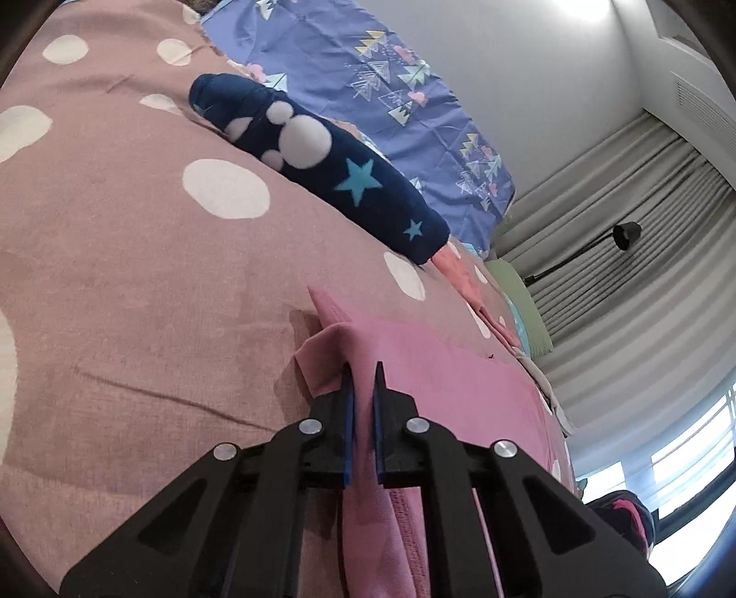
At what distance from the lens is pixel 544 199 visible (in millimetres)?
1430

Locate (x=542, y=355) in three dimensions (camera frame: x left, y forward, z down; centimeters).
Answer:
(-79.8, 107.1, 24.5)

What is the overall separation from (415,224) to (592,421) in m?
1.37

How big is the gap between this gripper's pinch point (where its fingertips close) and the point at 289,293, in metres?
0.06

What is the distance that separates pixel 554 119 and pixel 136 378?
6.135 ft

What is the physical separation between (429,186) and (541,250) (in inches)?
33.62

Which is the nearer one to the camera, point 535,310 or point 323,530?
point 323,530

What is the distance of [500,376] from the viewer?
1.139ft

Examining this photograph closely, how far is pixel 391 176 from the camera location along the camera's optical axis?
33.1cm

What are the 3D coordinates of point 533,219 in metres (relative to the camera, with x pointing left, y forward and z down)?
(-1.038, 1.461, -0.498)

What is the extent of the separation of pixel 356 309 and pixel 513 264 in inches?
61.80

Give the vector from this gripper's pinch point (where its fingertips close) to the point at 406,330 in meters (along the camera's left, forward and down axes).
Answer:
(-0.035, 0.095, -0.010)

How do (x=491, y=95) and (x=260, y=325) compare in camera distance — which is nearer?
(x=260, y=325)

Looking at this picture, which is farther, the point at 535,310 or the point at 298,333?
the point at 535,310

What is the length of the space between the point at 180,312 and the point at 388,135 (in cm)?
95.1

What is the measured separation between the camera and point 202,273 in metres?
0.12

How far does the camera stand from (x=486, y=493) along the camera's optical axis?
0.06 metres

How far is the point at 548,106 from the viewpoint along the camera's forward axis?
1.02 m

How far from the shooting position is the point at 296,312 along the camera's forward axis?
153 millimetres

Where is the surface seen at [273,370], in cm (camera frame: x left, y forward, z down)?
(4.1, 12.2, 3.2)

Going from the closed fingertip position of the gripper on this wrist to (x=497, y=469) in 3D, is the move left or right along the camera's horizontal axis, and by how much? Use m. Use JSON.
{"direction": "right", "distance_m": 0.035}

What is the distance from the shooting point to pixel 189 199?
5.30 inches

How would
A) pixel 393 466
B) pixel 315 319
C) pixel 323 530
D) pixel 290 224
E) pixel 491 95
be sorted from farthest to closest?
1. pixel 491 95
2. pixel 290 224
3. pixel 315 319
4. pixel 323 530
5. pixel 393 466

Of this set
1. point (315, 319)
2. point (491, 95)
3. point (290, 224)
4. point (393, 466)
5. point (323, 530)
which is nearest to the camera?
point (393, 466)

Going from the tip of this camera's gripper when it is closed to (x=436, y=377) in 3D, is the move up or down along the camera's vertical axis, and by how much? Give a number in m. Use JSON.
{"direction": "down", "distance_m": 0.028}

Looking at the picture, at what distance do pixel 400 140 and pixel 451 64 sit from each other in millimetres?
501

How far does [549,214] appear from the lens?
1385 millimetres
